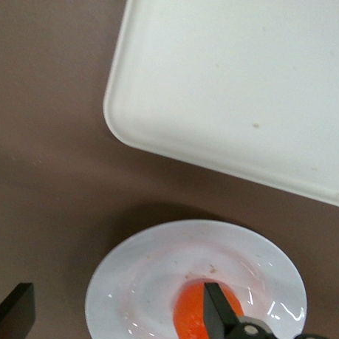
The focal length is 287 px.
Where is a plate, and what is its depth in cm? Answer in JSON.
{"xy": [143, 289], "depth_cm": 31.9}
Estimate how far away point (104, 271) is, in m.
0.29
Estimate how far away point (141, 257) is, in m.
0.30
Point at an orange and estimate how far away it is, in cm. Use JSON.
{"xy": [188, 325], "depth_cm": 28.4}
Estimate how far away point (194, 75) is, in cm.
24.9
